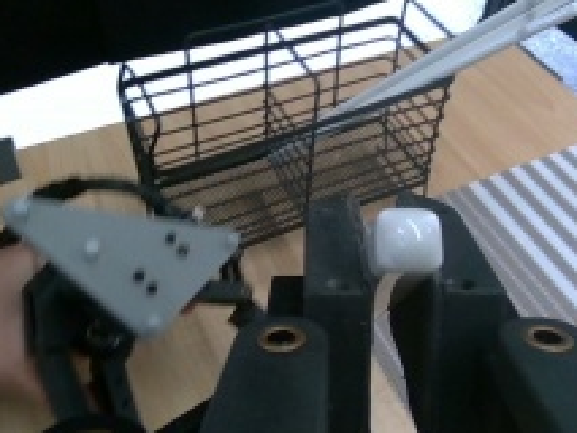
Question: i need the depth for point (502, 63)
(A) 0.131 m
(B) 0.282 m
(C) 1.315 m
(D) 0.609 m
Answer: D

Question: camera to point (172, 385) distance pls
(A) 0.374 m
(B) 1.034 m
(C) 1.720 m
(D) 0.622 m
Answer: A

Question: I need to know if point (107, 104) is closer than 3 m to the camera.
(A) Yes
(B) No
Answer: A

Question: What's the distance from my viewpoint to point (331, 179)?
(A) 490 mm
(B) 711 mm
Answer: A

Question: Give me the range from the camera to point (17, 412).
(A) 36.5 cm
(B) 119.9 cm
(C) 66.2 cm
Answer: A

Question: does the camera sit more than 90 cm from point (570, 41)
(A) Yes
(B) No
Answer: A

